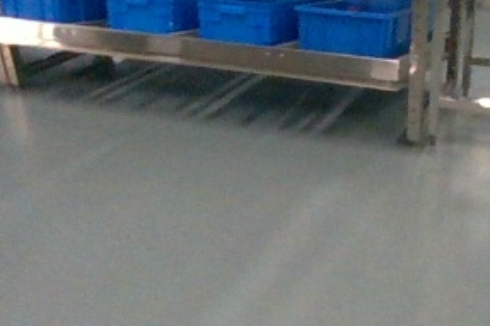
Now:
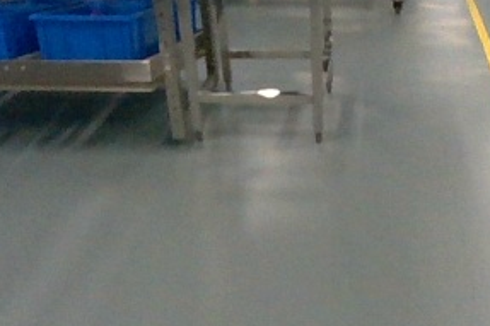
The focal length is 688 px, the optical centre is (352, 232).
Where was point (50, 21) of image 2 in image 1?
[313, 13]
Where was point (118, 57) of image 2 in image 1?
[370, 53]
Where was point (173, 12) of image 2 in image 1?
[429, 14]
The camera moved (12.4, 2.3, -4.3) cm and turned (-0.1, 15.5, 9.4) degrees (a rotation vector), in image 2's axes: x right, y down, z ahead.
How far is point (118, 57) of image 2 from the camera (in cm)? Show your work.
Match in image 1: (370, 53)
Lens distortion: small
Corrected for the turn = (370, 53) rotated by (0.1, -15.5, -9.4) degrees = (150, 60)
Disparity in x = 150 − 118 = 32 px
Pixels from centre = 150 − 352 = -202 px
Depth = (focal length × move right − pixels from centre × move ahead) ÷ disparity = (688 × 12.4 − (-202) × (-4.3)) ÷ 32 = (8531.2 − 868.6) ÷ 32 = 7662.6 ÷ 32 = 239.5 cm
